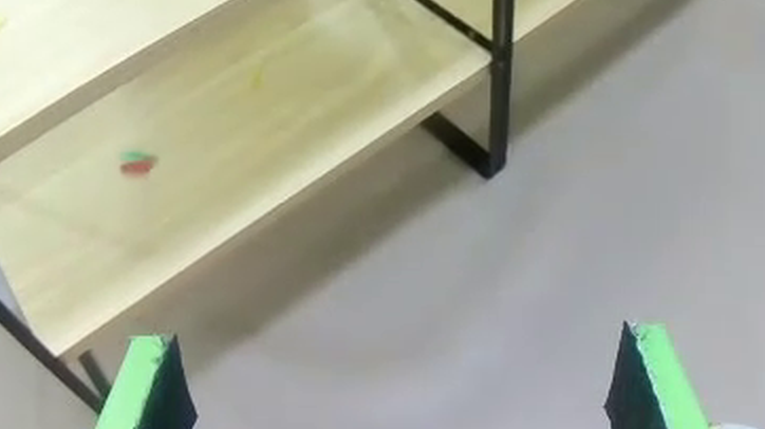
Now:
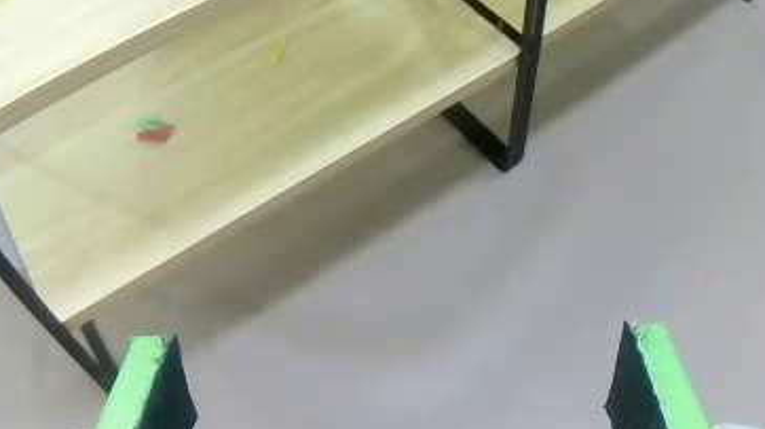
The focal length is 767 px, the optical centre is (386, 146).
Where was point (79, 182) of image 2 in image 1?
[67, 218]
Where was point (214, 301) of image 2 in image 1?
[209, 326]
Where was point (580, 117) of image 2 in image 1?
[560, 119]
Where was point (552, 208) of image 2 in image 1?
[538, 211]
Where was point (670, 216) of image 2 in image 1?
[657, 210]
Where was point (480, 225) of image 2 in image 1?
[468, 233]
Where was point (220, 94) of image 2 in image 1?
[200, 121]
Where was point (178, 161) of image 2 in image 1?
[162, 191]
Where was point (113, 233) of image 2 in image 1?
[102, 265]
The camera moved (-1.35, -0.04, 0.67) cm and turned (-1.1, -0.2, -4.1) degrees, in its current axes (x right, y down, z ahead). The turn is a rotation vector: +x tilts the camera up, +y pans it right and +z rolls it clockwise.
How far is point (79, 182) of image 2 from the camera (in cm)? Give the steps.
Match in image 1: (67, 218)
Lens distortion: too large to triangulate
Estimated depth ~ 53.1 cm
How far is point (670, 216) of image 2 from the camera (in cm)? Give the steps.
Match in image 1: (657, 210)
Lens distortion: too large to triangulate
Estimated depth ~ 68.1 cm
